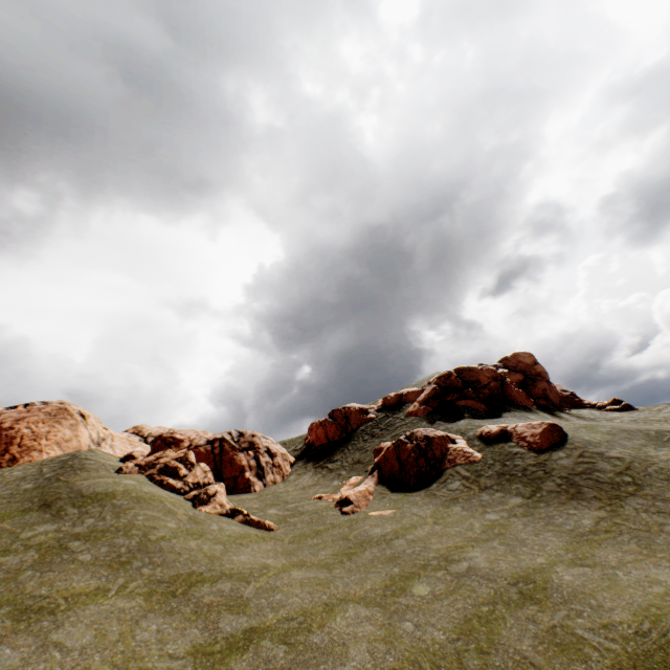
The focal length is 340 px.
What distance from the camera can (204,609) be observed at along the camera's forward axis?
10008mm

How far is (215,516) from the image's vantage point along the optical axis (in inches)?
677

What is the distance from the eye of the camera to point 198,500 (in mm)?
18406

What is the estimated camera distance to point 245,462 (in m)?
28.3

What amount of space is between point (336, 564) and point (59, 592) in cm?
896

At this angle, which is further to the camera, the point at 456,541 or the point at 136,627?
the point at 456,541

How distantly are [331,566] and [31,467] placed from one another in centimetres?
2130

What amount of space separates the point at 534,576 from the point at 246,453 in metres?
23.4

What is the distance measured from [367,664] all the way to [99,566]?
9414 millimetres

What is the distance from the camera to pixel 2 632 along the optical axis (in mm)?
8305

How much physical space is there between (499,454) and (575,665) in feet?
46.4

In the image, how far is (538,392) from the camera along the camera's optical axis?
3769 centimetres

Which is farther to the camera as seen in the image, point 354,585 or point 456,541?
point 456,541

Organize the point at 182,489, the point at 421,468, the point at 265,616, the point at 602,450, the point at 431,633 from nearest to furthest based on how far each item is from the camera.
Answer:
the point at 431,633, the point at 265,616, the point at 602,450, the point at 182,489, the point at 421,468

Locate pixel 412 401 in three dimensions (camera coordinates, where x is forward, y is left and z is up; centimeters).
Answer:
(3406, -793, -676)

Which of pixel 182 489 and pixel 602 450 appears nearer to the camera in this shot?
pixel 602 450

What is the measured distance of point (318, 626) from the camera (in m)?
9.37

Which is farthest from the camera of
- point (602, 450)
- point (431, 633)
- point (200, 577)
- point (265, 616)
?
point (602, 450)

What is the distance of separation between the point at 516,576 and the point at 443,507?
23.5 ft

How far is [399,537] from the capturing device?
49.1 ft

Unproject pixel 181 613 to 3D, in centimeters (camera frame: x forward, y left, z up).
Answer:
(975, 446, -812)

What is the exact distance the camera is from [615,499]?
14484 millimetres

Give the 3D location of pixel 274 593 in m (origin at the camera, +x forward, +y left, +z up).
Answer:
(10.93, 1.96, -8.42)
